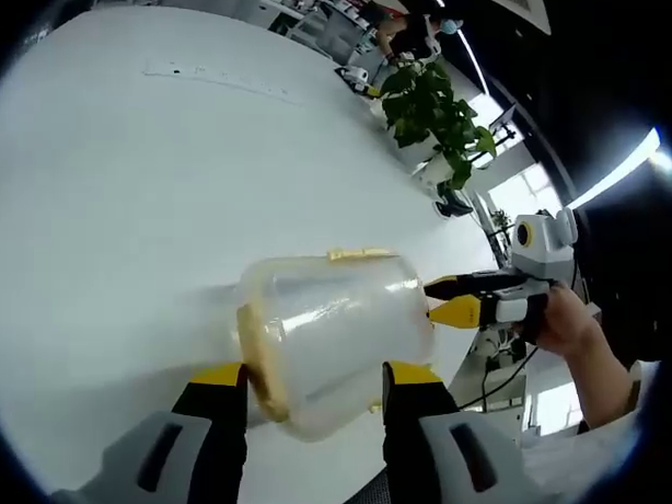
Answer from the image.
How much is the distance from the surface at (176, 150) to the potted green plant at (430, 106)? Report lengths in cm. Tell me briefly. Straight line: 53.3 cm.
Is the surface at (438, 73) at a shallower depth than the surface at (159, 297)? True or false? false
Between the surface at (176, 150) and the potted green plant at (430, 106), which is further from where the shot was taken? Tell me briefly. Probably the potted green plant at (430, 106).
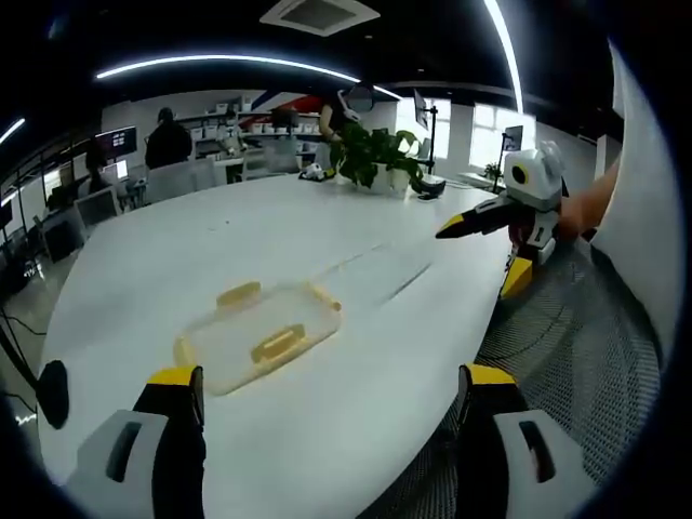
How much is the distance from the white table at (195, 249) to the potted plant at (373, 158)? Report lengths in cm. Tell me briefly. Straight line: 65.3 cm.
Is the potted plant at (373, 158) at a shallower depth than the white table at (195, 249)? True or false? false
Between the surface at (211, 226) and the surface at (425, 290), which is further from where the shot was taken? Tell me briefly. Probably the surface at (211, 226).
